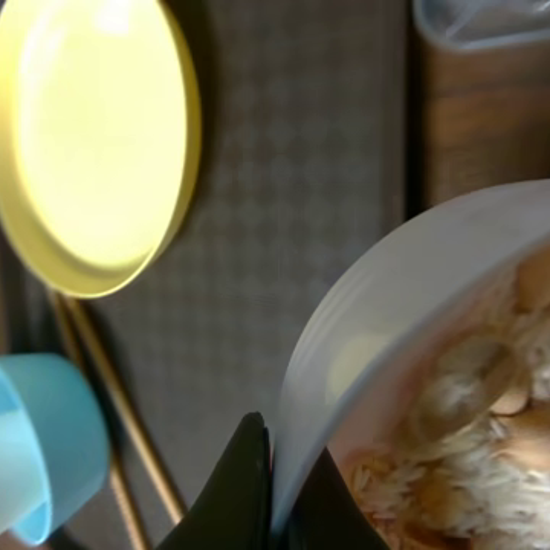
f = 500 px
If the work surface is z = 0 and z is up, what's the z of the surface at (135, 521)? It's 0 mm up.
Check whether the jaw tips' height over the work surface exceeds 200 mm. No.
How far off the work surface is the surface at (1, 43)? Its height is 23 mm.
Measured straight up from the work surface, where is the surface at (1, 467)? Its height is 60 mm.
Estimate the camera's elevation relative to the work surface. It's 188 mm up.
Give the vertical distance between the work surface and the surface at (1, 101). It's 18 mm up.
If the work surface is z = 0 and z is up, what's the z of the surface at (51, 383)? It's 31 mm up.
